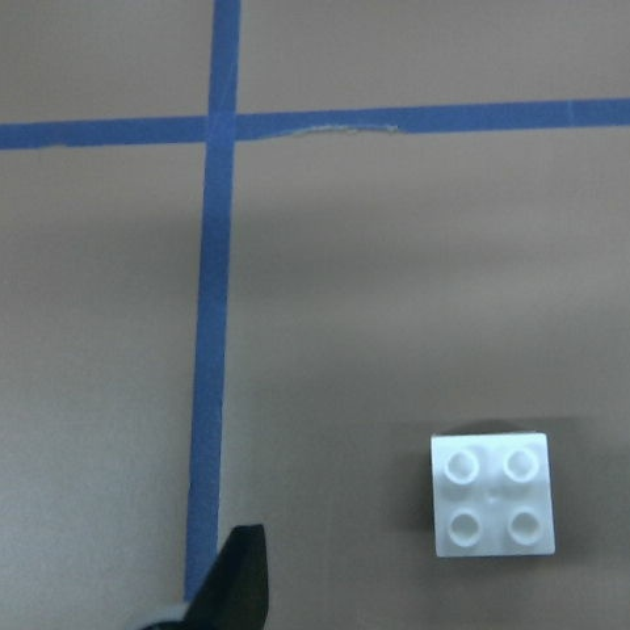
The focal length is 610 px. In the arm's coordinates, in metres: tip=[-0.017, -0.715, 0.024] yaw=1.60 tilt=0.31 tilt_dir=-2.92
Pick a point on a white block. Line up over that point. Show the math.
White block: at (492, 495)
Going straight down, the gripper lands at: (448, 533)
Error right in the image ≈ 0.012 m
Error up in the image ≈ 0.010 m
Image right, in the arm's axes = (cos(yaw), sin(yaw)) = (cos(1.60), sin(1.60)) = (-0.029, 1.000)
Image up, in the arm's axes = (-sin(yaw), cos(yaw)) = (-1.000, -0.029)
Move = error right × image right + error up × image up = 0.012 × (-0.029, 1.000) + 0.010 × (-1.000, -0.029) = (-0.010, 0.012) m
Goal = tip + move = (-0.017, -0.715) + (-0.010, 0.012) = (-0.027, -0.703) m
Distance to move = √((-0.010)² + 0.012²) = 0.016 m
Already lined up (within 0.02 m)? 0.016 < 0.02, so yes
